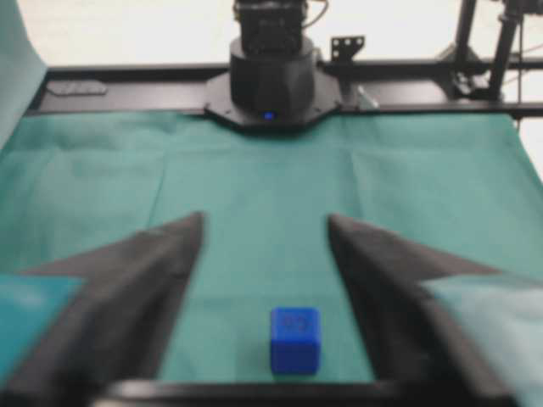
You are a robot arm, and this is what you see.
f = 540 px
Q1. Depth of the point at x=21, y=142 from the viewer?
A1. about 74.1 cm

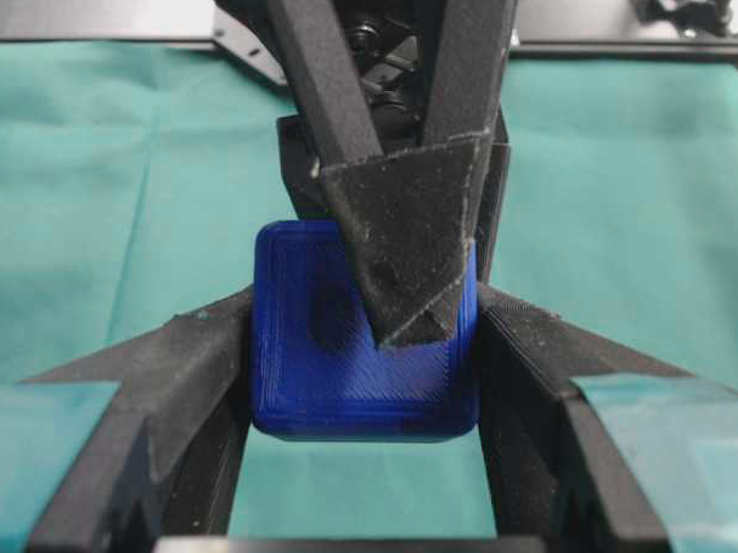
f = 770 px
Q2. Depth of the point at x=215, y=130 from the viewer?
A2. about 58.8 cm

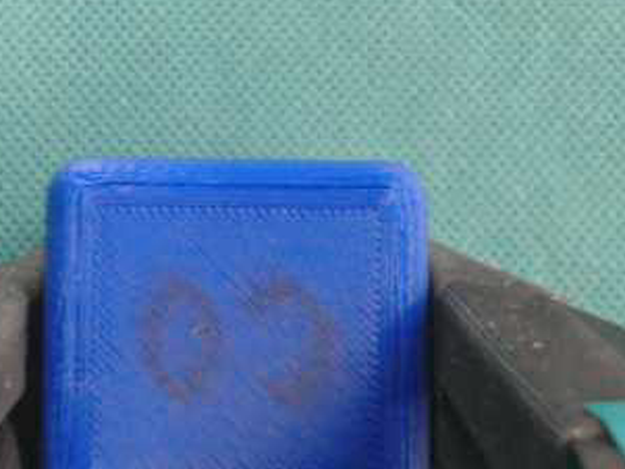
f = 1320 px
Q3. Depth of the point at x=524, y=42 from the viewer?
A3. about 17.3 cm

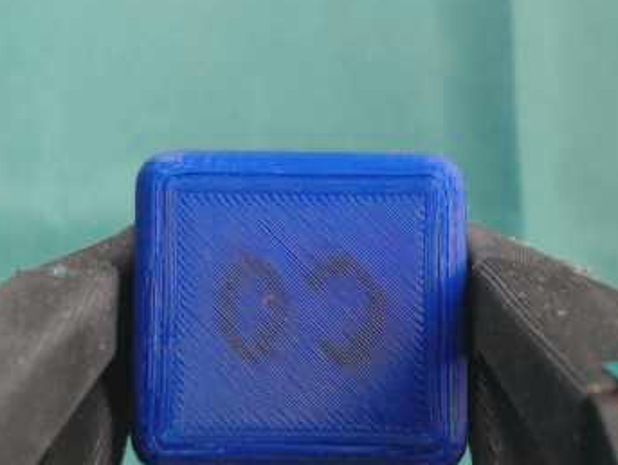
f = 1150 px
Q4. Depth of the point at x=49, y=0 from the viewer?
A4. about 41.2 cm

